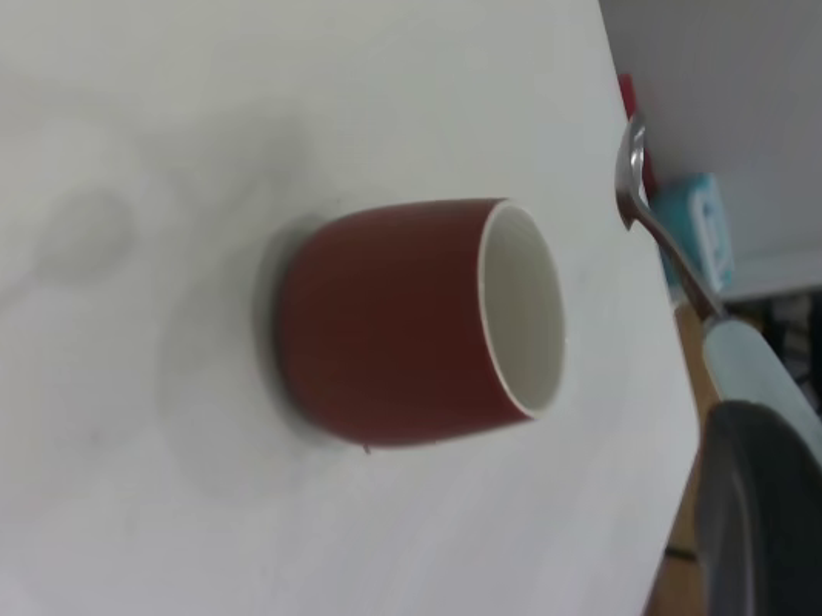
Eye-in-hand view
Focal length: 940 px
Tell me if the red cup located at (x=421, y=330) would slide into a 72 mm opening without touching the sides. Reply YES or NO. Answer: NO
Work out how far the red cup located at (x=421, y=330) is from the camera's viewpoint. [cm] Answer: Maybe 31.1 cm.
